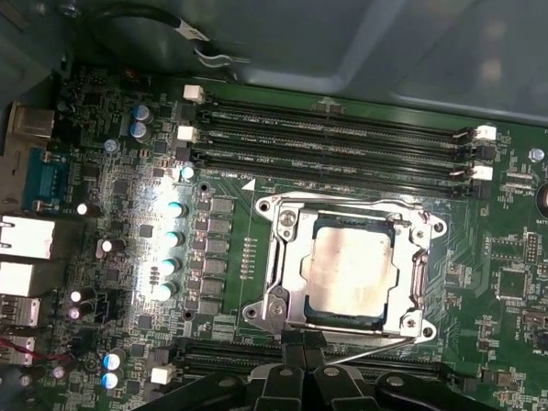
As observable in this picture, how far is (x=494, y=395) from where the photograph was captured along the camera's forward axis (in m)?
0.194

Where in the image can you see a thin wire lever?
(368, 352)

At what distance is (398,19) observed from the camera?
0.411 feet

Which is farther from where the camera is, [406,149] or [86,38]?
[406,149]

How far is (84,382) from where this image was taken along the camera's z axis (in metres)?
0.186

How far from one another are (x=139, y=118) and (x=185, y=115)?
2.7 centimetres

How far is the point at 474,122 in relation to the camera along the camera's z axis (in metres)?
0.197

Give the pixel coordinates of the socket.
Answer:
(281,258)

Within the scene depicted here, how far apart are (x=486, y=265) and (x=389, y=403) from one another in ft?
0.425

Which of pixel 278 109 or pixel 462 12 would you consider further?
pixel 278 109

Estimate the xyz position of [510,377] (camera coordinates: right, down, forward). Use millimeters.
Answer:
(130, 94, 194)

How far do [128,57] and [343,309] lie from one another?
16.5 cm

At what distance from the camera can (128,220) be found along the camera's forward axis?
0.624 ft

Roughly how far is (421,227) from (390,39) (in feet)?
0.319

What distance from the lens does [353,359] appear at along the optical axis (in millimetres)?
189

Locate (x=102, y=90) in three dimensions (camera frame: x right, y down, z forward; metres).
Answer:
(-0.091, -0.061, 0.193)

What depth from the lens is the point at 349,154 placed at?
19.4 cm

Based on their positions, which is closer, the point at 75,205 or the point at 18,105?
the point at 18,105

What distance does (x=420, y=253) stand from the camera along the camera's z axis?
0.622 ft
